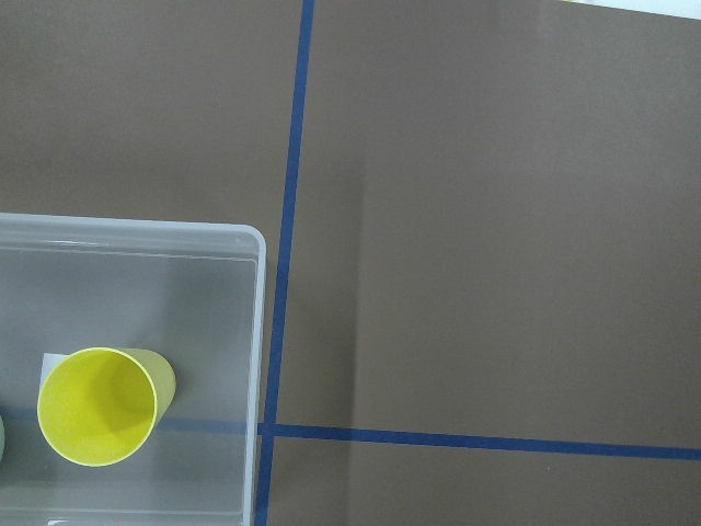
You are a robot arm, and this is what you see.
the spot at pixel <70, 148> distance from viewpoint - 42 centimetres
point-to-point distance the cup located at <100, 404>–the spot at pixel <70, 148> - 21 centimetres
real distance the spot at pixel <194, 86> to the spot at pixel <112, 404> - 27 centimetres
